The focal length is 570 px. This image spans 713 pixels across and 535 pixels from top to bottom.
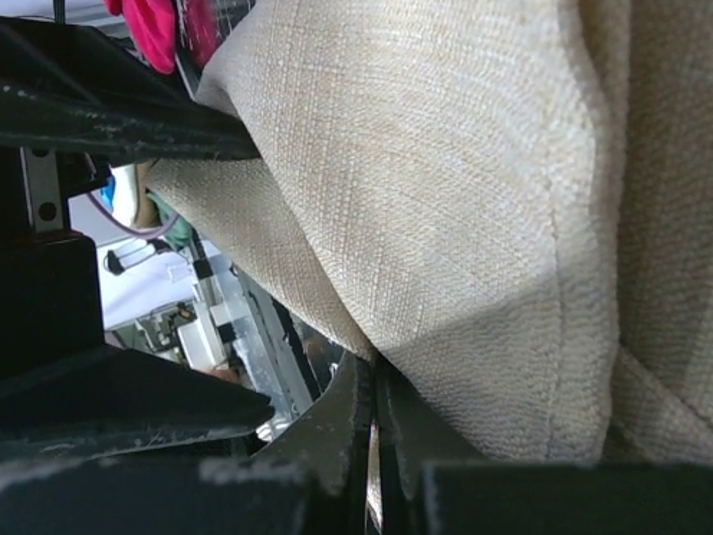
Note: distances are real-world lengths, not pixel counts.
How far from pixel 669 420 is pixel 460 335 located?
3.7cm

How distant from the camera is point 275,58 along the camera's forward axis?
121 millimetres

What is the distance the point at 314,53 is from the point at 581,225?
0.225ft

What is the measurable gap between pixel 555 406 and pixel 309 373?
0.276 m

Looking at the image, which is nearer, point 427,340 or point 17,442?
point 427,340

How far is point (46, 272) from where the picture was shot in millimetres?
181

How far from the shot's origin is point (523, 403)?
0.090 meters

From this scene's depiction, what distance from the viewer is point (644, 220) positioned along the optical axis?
65 millimetres

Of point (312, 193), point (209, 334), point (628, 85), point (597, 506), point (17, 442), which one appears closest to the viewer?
point (597, 506)

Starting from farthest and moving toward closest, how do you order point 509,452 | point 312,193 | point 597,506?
point 312,193
point 509,452
point 597,506

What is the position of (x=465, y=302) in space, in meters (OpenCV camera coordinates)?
(0.019, 0.006, 0.096)

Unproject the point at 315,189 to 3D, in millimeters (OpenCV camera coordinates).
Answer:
(-9, -16, 120)

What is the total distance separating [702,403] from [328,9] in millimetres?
92

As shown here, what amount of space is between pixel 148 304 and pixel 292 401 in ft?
8.423

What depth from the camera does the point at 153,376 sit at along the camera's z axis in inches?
6.81

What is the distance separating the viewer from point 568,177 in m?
0.069

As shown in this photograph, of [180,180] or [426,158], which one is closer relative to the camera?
[426,158]

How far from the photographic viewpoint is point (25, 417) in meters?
0.151

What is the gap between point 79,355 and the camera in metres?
0.189

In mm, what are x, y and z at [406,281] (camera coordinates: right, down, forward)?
(10, 3, 109)

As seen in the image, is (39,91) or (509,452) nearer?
(509,452)

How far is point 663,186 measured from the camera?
0.199 feet

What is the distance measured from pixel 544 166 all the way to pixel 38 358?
0.171m
